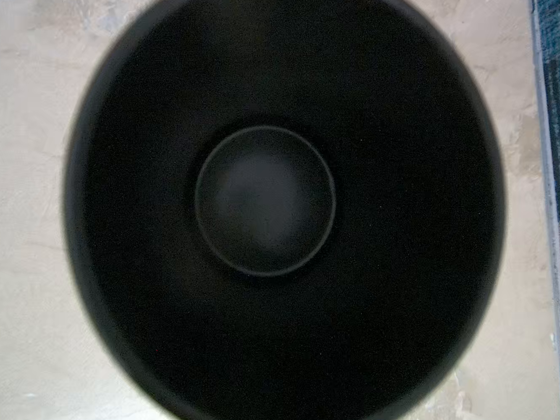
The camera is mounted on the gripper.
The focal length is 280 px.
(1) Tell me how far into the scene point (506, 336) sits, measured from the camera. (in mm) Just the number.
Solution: 185
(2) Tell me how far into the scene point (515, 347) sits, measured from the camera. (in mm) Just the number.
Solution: 185
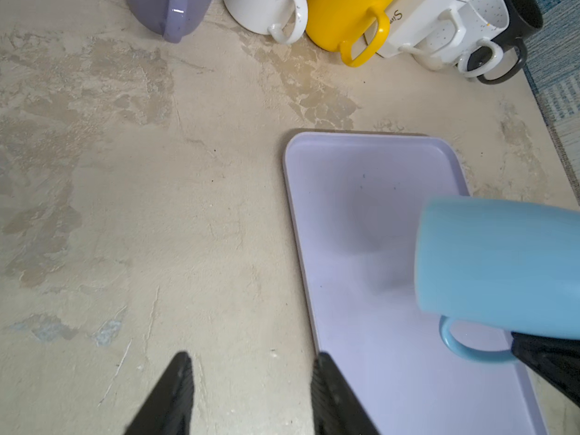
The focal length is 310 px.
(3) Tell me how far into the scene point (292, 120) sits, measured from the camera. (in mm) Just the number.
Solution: 345
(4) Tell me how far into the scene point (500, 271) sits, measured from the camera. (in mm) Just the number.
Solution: 207
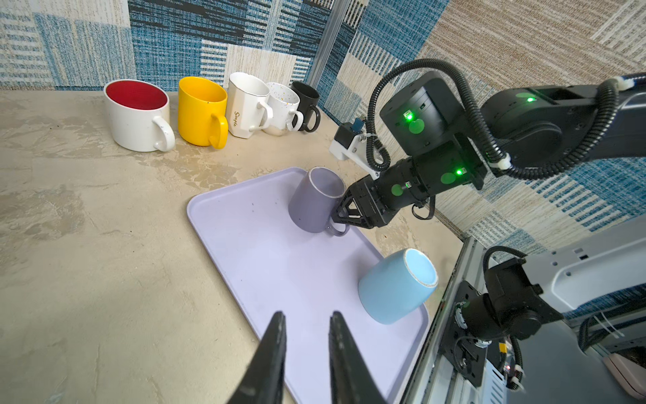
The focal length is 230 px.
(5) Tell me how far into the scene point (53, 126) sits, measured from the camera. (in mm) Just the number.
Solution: 357
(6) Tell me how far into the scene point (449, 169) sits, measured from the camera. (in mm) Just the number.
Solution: 259
